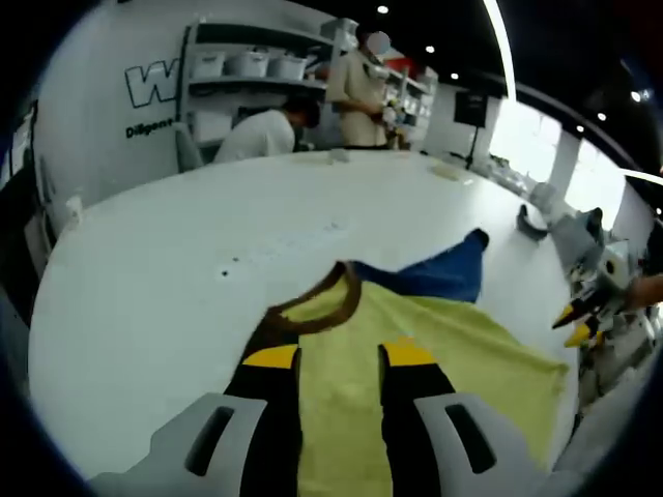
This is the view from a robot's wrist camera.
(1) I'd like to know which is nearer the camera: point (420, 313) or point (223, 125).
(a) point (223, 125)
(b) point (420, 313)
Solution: (b) point (420, 313)
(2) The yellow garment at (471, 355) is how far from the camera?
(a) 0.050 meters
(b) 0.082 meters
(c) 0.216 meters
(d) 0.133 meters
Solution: (c) 0.216 meters
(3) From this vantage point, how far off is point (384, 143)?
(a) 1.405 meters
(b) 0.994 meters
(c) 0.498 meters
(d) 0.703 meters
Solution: (a) 1.405 meters
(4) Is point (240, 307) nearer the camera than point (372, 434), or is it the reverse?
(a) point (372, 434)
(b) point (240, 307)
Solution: (a) point (372, 434)
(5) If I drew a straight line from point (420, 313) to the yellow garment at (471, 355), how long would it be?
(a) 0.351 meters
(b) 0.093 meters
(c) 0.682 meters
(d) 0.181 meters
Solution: (b) 0.093 meters
